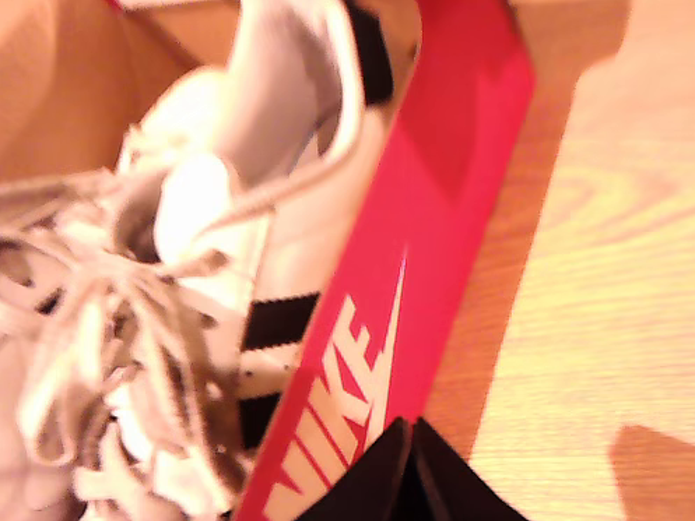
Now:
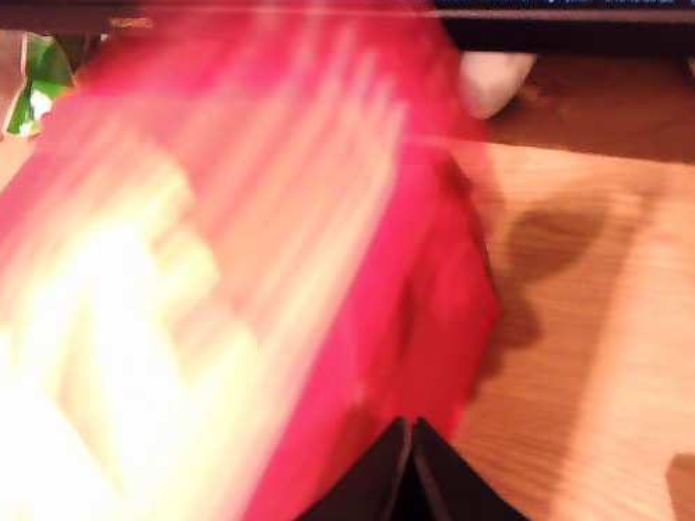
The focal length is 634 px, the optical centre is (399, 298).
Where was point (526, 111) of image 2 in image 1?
out of view
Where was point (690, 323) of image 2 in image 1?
[680, 0]
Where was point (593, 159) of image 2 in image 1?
out of view
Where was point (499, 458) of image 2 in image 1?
[511, 171]
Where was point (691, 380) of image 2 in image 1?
[690, 45]
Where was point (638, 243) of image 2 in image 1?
out of view
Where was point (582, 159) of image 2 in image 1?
out of view
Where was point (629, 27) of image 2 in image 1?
out of view
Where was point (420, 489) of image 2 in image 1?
on the gripper
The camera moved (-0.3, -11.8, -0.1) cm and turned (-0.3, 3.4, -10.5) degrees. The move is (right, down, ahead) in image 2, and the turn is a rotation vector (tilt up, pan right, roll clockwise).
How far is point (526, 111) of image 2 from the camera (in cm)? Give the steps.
Match in image 1: out of view, so can't triangulate
Depth ≈ 37.9 cm
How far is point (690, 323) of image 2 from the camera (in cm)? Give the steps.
Match in image 1: (680, 0)
Lens distortion: small
Without the rotation = (680, 0) rotated by (0.3, -3.4, 10.5) degrees = (685, 55)
Disparity in y = 55 − 323 = -268 px
Pixels from centre = 55 − 298 = -243 px
Depth = (focal length × move down − pixels from centre × move ahead) / disparity = (634 × (-11.8) − (-243) × (-0.1)) / (-268) = (-7481.2 − 24.3) / (-268) = -7505.5 / (-268) = 28.0 cm
